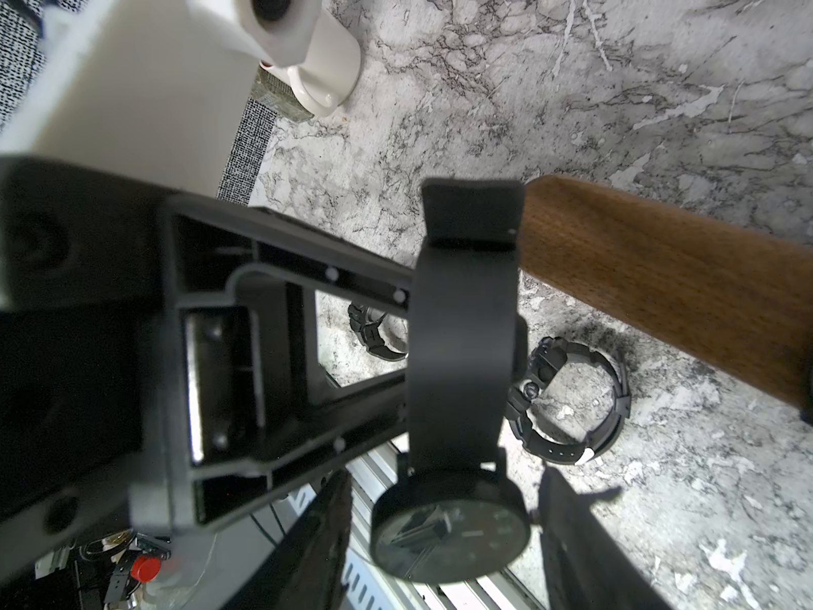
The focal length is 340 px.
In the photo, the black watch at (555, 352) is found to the right of the gripper.
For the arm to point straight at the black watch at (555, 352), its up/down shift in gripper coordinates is 30 millimeters down.
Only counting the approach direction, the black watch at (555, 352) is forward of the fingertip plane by 105 millimeters.
